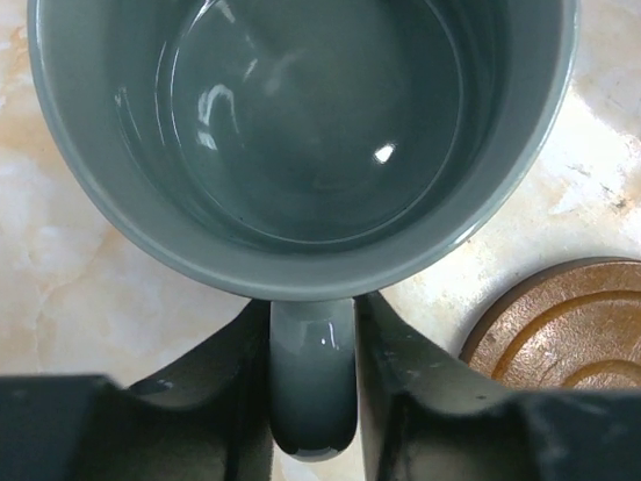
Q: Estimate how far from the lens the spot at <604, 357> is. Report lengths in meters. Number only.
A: 0.17
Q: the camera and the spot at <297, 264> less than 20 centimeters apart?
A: Yes.
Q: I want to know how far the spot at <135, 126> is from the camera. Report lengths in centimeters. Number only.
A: 12
